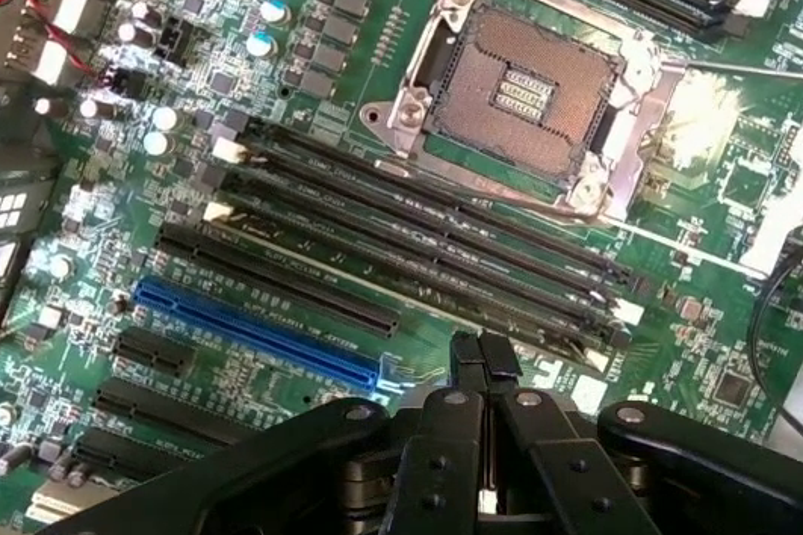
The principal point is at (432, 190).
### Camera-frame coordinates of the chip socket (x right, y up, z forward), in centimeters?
(3.2, 3.5, 21.6)

